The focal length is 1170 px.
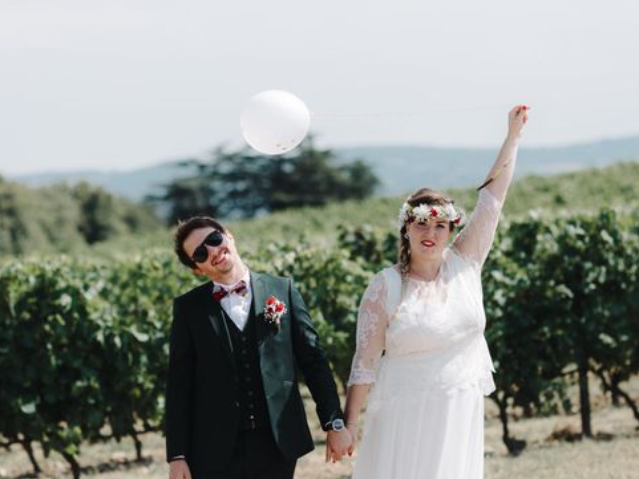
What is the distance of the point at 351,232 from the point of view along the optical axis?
12.9 metres

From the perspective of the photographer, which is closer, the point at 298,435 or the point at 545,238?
the point at 298,435

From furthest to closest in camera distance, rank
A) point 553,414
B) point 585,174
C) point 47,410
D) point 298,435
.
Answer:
point 585,174 → point 553,414 → point 47,410 → point 298,435

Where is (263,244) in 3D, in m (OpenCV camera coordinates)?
(-0.74, 0.07, 15.47)

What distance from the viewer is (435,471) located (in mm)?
5318

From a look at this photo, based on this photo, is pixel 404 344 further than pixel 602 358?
No

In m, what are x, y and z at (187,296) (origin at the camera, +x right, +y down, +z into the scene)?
(-0.58, 0.25, 5.20)

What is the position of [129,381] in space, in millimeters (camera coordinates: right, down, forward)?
(-1748, 1308, 10769)

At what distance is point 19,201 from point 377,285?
61.5 meters

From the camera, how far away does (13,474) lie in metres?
13.3

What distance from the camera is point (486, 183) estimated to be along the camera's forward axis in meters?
5.56

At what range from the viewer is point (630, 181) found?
36.1 m

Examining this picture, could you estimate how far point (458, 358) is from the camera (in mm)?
5361

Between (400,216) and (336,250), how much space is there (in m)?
6.47

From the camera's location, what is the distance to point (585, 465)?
32.5 feet

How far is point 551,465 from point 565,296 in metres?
2.02

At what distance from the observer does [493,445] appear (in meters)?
12.2

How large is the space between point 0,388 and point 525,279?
16.4 ft

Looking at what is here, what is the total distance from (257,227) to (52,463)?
29.7 m

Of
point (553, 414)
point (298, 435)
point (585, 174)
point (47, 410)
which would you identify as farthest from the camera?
point (585, 174)

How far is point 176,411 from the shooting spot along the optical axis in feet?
16.8

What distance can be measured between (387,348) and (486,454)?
6.55 meters

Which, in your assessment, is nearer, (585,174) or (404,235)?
(404,235)
